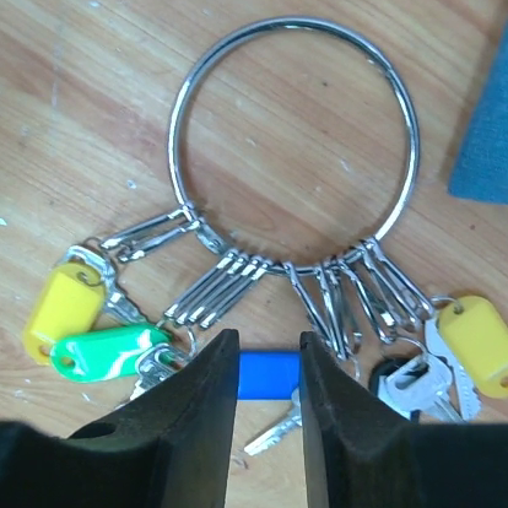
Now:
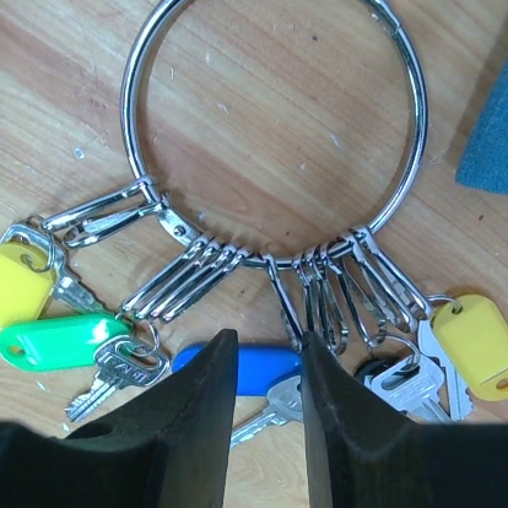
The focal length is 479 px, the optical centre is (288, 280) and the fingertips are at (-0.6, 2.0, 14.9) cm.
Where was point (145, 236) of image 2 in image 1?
[184, 253]
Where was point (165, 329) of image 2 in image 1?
[200, 337]
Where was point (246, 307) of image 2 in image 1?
[272, 316]
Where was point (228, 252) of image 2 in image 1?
[256, 261]
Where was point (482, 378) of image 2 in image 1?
[487, 376]
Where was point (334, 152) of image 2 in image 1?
[344, 176]
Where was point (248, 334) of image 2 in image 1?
[273, 340]
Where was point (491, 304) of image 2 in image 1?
[489, 305]
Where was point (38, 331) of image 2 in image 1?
[88, 343]
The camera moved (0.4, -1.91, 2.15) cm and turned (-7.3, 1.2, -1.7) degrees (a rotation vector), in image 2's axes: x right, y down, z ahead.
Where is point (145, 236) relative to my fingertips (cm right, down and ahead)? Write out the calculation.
In image 1: (184, 253)
Lens distortion: small
With the camera's turn undone = (184, 253) rotated by (7.3, -1.2, 1.7) degrees = (173, 187)
Shift in y = 187 − 236 = -49 px
Pixels from centre = 187 − 280 = -93 px
Depth = (focal length × move down − pixels from centre × move ahead) ÷ shift = (479 × (-1.91) − (-93) × 2.15) ÷ (-49) = (-914.89 − (-199.95)) ÷ (-49) = -714.94 ÷ (-49) = 14.6 cm
Right of the camera = (x − centre x) × depth ÷ focal length = (145 − 288) × 14.6 ÷ 479 = -4.4 cm
Down from the camera = (y − centre y) × depth ÷ focal length = (236 − 280) × 14.6 ÷ 479 = -1.3 cm
From the fingertips = (right, down, depth) − fingertips = (-4.4, -1.3, 14.6) − (-0.6, 2.0, 14.9) = (-3.8, -3.3, -0.3) cm
Is that point where the fingertips would close? no
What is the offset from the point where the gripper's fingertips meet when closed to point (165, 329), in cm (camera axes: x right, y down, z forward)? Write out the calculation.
In image 1: (200, 337)
Lens distortion: small
With the camera's turn undone = (200, 337) rotated by (7.3, -1.2, 1.7) degrees = (189, 273)
Shift in y = 273 − 329 = -56 px
Pixels from centre = 273 − 280 = -7 px
Depth = (focal length × move down − pixels from centre × move ahead) ÷ shift = (479 × (-1.91) − (-7) × 2.15) ÷ (-56) = (-914.89 − (-15.05)) ÷ (-56) = -899.84 ÷ (-56) = 16.1 cm
Right of the camera = (x − centre x) × depth ÷ focal length = (165 − 288) × 16.1 ÷ 479 = -4.1 cm
Down from the camera = (y − centre y) × depth ÷ focal length = (329 − 280) × 16.1 ÷ 479 = 1.6 cm
From the fingertips = (right, down, depth) − fingertips = (-4.1, 1.6, 16.1) − (-0.6, 2.0, 14.9) = (-3.5, -0.4, 1.2) cm
Is that point where the fingertips would close? maybe
